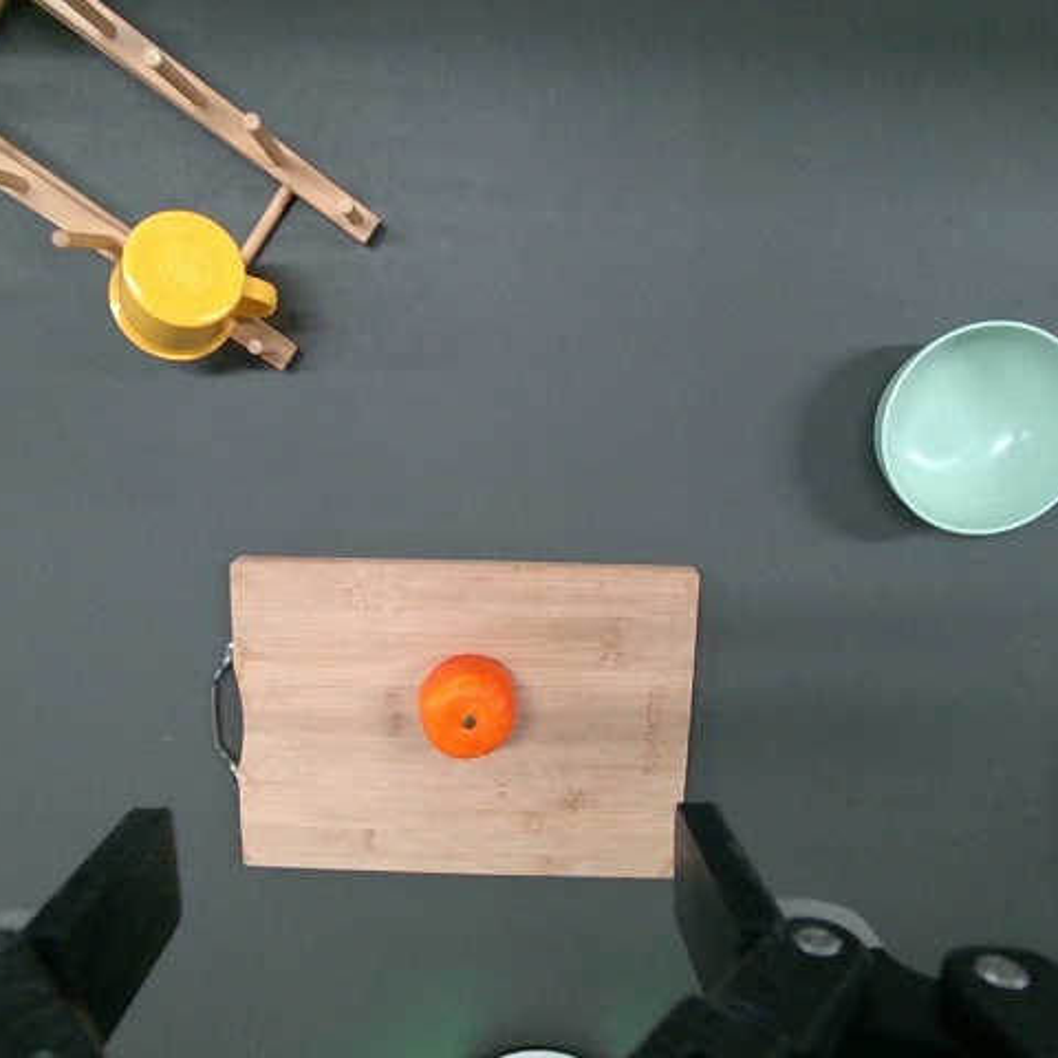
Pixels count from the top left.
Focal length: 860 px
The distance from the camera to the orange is 56.1 centimeters.
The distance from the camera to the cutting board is 63.3 centimeters.
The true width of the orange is 6.5 centimeters.
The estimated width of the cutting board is 32.4 centimeters.
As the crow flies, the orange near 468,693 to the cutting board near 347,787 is 14.4 centimeters.
